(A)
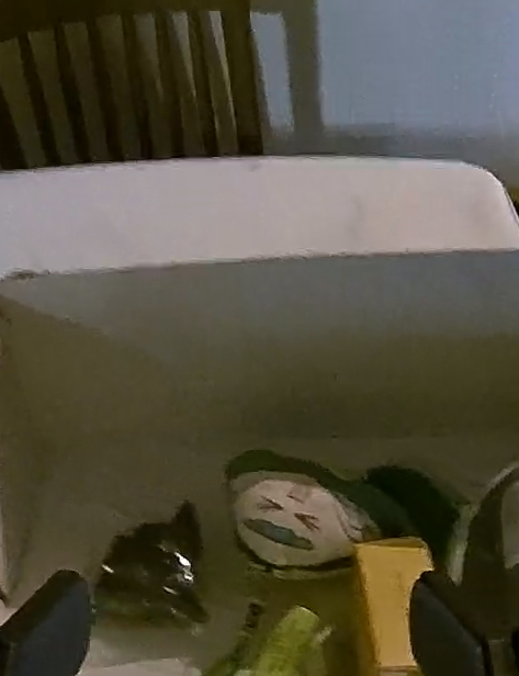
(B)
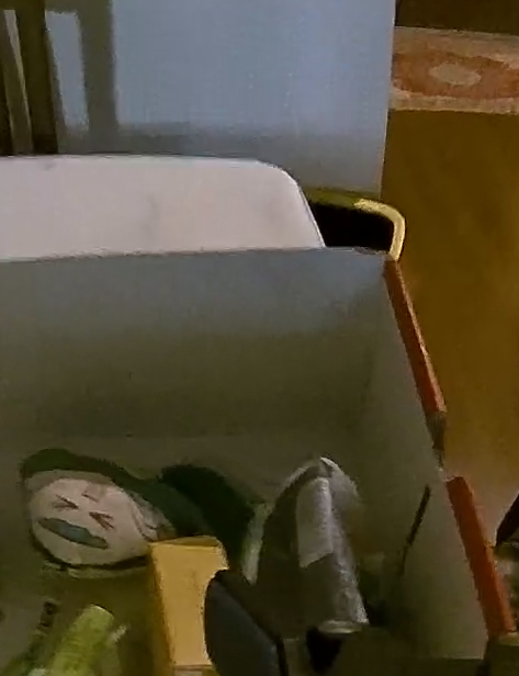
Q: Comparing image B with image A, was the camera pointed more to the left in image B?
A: no
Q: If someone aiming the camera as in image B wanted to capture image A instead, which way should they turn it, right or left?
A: left
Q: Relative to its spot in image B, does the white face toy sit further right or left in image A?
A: right
